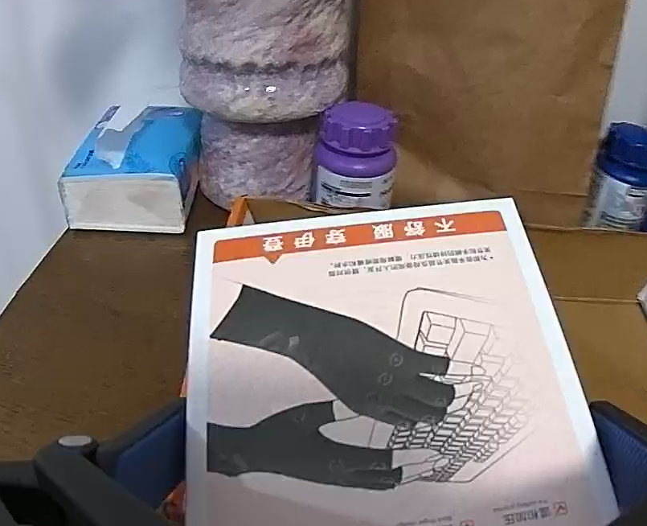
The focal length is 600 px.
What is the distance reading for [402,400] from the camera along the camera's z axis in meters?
0.130

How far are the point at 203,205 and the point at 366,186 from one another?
0.488 feet

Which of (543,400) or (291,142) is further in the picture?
(291,142)

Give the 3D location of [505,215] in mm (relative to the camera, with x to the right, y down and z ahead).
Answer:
(51, -13, 162)

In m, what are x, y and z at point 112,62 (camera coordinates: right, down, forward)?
(-0.218, -0.200, 0.558)

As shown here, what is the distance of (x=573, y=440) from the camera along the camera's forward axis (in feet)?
0.390

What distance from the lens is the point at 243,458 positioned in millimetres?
124

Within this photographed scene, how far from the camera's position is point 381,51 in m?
0.446

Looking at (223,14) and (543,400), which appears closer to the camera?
(543,400)

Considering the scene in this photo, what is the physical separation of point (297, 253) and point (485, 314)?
5.1cm

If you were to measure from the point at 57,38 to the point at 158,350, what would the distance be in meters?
0.378

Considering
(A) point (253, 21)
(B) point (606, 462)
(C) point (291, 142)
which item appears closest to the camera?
(B) point (606, 462)

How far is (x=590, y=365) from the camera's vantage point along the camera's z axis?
376mm

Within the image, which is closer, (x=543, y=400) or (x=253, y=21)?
(x=543, y=400)

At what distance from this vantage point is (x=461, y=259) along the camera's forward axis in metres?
0.153

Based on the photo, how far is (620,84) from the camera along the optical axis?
0.467 m

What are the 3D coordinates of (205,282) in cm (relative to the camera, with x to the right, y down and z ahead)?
(-3.1, 0.5, 15.5)

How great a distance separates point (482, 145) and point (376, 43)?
0.115 metres

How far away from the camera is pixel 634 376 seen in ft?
1.209

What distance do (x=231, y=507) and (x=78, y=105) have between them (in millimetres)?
582

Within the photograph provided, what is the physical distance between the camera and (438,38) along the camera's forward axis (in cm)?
41.7

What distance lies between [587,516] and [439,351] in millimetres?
51

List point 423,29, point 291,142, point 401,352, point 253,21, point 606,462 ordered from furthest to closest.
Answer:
point 291,142, point 423,29, point 253,21, point 401,352, point 606,462
